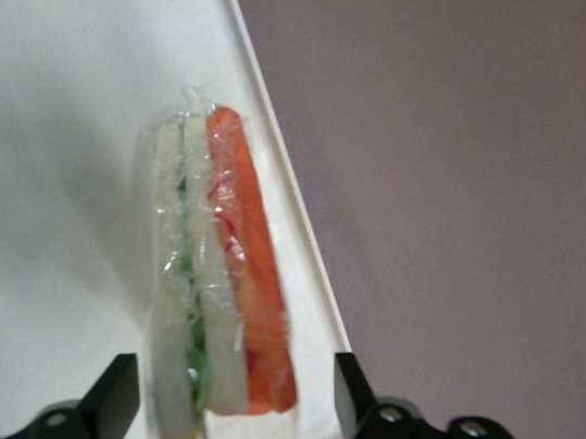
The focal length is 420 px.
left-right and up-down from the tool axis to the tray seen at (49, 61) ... left: 9.7 cm, up: 12.5 cm
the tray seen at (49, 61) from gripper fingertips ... 17.0 cm
